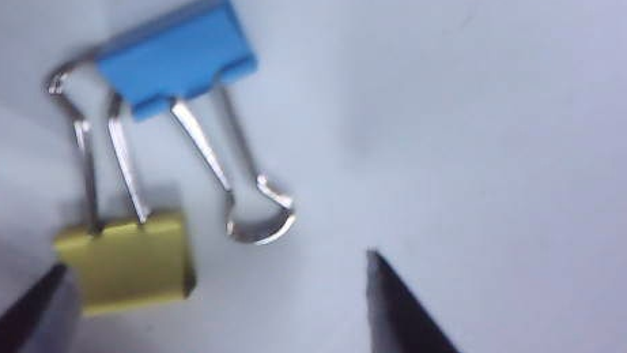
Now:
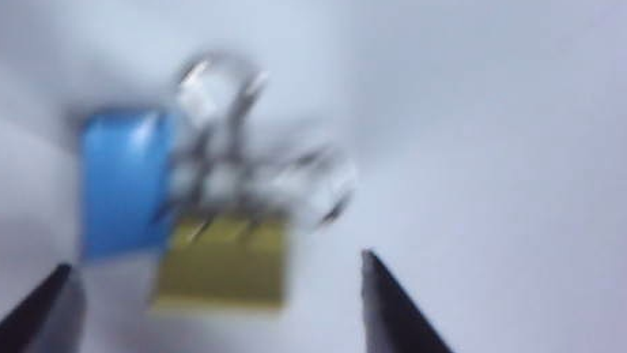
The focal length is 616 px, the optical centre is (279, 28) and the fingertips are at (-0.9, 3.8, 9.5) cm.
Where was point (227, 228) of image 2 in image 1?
[124, 224]
